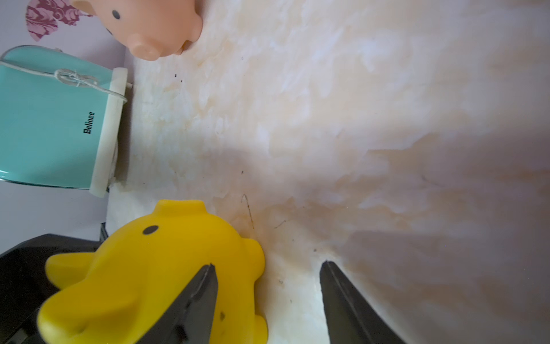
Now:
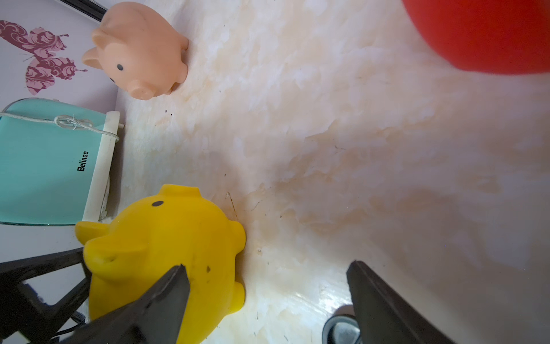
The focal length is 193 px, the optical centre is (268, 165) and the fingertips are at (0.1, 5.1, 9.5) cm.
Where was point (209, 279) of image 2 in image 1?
[224, 329]
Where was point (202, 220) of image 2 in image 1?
[209, 251]
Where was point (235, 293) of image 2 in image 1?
[257, 333]
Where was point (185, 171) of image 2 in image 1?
[195, 155]
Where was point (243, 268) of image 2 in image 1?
[261, 296]
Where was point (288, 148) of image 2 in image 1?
[338, 159]
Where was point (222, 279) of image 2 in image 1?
[241, 322]
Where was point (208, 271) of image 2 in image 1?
[222, 319]
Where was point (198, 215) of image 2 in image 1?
[204, 242]
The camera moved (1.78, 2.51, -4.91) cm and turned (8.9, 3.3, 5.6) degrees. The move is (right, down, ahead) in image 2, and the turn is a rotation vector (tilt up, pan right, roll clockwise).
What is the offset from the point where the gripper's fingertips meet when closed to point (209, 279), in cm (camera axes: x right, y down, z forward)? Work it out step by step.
Same point in image 1: (224, 329)
Lens distortion: small
Corrected for the turn = (224, 329) rotated by (-8.9, -3.3, -5.6) degrees = (225, 397)
Shift in y = 397 - 279 = 118 px
Pixels from centre = 397 - 165 = 232 px
Depth = (focal length * move down - pixels from centre * move ahead) / shift = (193 * 2.51 - 232 * (-4.91)) / 118 = (484.43 - (-1139.12)) / 118 = 1623.55 / 118 = 13.8 cm
Right of the camera ≈ -4.2 cm
Down from the camera ≈ 7.6 cm
Offset = (right, down, depth) - fingertips = (-4.2, 7.6, 13.8) - (0.1, 5.1, 9.5) = (-4.3, 2.5, 4.3) cm
If I closed now, would that point be between the fingertips? no
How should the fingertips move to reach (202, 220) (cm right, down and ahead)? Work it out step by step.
Same point in image 1: (209, 251)
Lens distortion: small
Corrected for the turn = (209, 251) rotated by (-8.9, -3.3, -5.6) degrees = (202, 299)
Shift in y = 299 - 220 = 79 px
Pixels from centre = 299 - 165 = 134 px
Depth = (focal length * move down - pixels from centre * move ahead) / shift = (193 * 2.51 - 134 * (-4.91)) / 79 = (484.43 - (-657.94)) / 79 = 1142.37 / 79 = 14.5 cm
Right of the camera ≈ -4.9 cm
Down from the camera ≈ 3.8 cm
Offset = (right, down, depth) - fingertips = (-4.9, 3.8, 14.5) - (0.1, 5.1, 9.5) = (-5.0, -1.3, 5.0) cm
If I closed now, would that point be between the fingertips? no
